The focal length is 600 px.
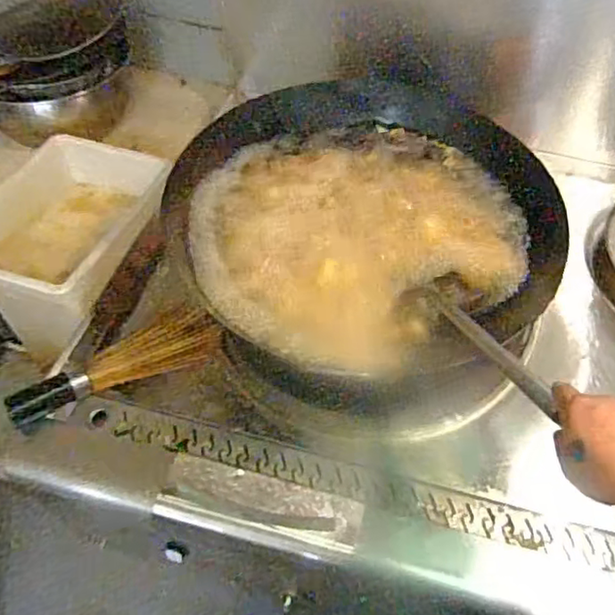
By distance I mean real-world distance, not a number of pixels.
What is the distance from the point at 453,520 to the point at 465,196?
1.483ft

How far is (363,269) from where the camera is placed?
31.45 inches

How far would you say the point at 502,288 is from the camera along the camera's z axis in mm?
805

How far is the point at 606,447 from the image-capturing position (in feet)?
1.483

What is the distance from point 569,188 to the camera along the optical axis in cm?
109.9

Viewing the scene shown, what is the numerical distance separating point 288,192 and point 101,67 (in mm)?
626

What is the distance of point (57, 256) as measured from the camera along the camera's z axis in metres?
1.079

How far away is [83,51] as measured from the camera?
48.43 inches

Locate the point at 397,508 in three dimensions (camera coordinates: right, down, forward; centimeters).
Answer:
(12.2, 26.0, 80.5)

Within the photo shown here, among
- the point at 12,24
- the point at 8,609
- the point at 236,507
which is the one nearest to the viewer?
the point at 236,507

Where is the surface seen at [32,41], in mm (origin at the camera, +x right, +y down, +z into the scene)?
(-524, -517, 1190)

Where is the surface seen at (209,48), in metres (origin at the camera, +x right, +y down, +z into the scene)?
(-0.213, -0.572, 1.311)

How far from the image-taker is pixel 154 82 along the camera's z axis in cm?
130.2

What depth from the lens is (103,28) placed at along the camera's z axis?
4.025 feet

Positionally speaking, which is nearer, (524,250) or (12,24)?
(524,250)

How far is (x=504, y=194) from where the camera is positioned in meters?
0.868

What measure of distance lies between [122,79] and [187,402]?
752mm

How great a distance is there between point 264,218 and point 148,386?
27.7 centimetres

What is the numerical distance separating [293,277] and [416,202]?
22.9cm

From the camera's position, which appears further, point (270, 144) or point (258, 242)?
point (270, 144)

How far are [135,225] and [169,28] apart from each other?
21.21 inches

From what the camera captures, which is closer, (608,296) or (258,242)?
(258,242)

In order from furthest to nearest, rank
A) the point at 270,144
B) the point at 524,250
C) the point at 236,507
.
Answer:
the point at 270,144 > the point at 524,250 > the point at 236,507
